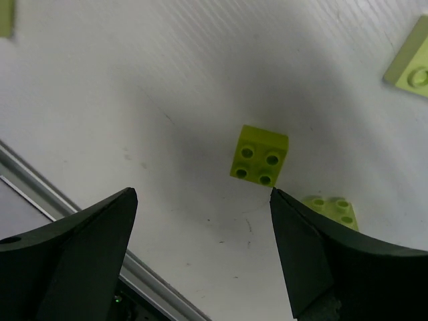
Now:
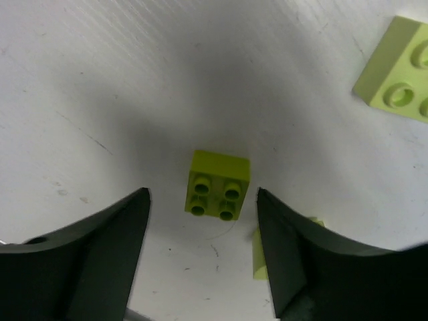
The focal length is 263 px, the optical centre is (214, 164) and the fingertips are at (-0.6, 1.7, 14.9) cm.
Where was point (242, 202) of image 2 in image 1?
[280, 168]
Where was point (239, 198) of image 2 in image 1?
[277, 163]
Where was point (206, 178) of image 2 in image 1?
[252, 146]
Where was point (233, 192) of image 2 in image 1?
[273, 158]
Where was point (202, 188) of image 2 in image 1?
[248, 153]
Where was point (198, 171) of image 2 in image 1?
[245, 140]
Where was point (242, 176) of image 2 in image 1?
[281, 146]
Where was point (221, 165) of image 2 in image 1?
[264, 137]
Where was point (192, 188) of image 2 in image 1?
[239, 152]
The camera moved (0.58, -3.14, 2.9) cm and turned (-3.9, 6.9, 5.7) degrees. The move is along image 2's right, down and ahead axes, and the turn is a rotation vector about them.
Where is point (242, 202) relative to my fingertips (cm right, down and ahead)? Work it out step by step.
In image 1: (280, 168)
Lens distortion: small
Without the rotation = (280, 168) rotated by (3.9, -6.9, -5.7) degrees = (246, 145)
Shift in y = 145 - 202 = -57 px
Pixels from centre = 145 - 164 = -19 px
Depth = (focal length · move down - pixels from centre · move ahead) / shift = (263 · (-3.14) - (-19) · 2.9) / (-57) = (-825.82 - (-55.1)) / (-57) = -770.72 / (-57) = 13.5 cm
Right of the camera = (x - centre x) · depth / focal length = (242 - 214) · 13.5 / 263 = 1.4 cm
Down from the camera = (y - centre y) · depth / focal length = (202 - 164) · 13.5 / 263 = 2.0 cm
Offset = (right, down, depth) - fingertips = (1.4, 2.0, 13.5) - (-0.6, 1.7, 14.9) = (2.0, 0.3, -1.4) cm
Between the fingers? maybe
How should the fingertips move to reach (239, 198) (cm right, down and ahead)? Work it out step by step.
In image 1: (277, 163)
Lens distortion: small
Without the rotation = (277, 163) rotated by (3.9, -6.9, -5.7) degrees = (243, 141)
Shift in y = 141 - 198 = -57 px
Pixels from centre = 141 - 164 = -23 px
Depth = (focal length · move down - pixels from centre · move ahead) / shift = (263 · (-3.14) - (-23) · 2.9) / (-57) = (-825.82 - (-66.7)) / (-57) = -759.12 / (-57) = 13.3 cm
Right of the camera = (x - centre x) · depth / focal length = (239 - 214) · 13.3 / 263 = 1.3 cm
Down from the camera = (y - centre y) · depth / focal length = (198 - 164) · 13.3 / 263 = 1.7 cm
Offset = (right, down, depth) - fingertips = (1.3, 1.7, 13.3) - (-0.6, 1.7, 14.9) = (1.9, 0.0, -1.6) cm
Between the fingers? maybe
